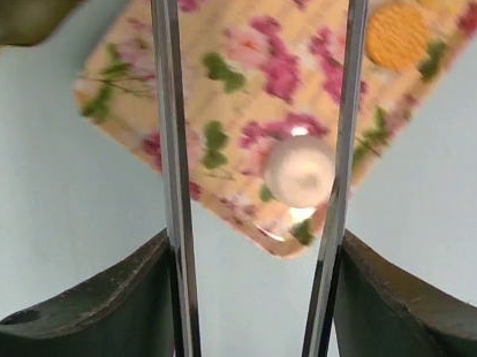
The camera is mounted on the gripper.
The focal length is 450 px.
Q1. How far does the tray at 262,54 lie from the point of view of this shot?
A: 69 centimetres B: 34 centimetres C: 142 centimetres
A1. B

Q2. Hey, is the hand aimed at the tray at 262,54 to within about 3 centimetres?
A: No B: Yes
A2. A

